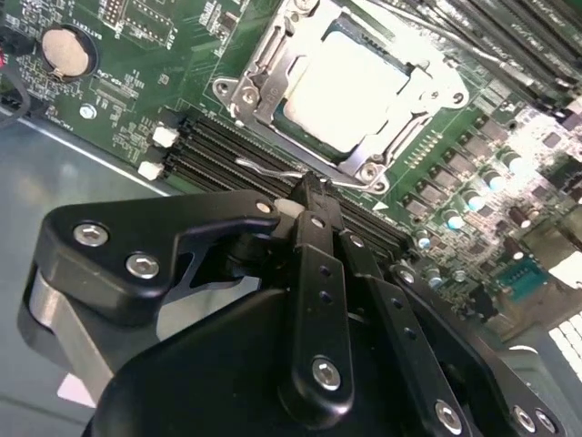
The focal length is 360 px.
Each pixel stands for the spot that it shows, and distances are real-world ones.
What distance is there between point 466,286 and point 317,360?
198 millimetres

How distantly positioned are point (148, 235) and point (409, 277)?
83 millimetres

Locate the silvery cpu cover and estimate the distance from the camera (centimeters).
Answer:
(263,83), 16.2 centimeters

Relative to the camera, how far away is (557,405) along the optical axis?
168 millimetres

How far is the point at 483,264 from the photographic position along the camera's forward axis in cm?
21.8

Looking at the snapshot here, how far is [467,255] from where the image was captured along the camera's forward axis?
21.6 centimetres

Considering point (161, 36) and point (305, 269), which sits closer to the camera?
point (305, 269)

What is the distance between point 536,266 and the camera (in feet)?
0.686

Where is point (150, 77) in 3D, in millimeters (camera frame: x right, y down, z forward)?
(-65, -65, 168)

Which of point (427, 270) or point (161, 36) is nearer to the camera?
point (161, 36)

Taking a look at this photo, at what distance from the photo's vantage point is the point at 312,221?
11.9cm

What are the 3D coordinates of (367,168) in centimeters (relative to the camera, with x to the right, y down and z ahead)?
(3.9, -2.4, 18.0)

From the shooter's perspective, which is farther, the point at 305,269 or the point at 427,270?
the point at 427,270

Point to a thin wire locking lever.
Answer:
[273,173]

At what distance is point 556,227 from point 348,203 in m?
0.114

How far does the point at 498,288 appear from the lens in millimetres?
225

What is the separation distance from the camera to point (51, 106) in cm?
17.7

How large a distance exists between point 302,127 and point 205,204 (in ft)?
0.283

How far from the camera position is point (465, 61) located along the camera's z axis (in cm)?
15.6
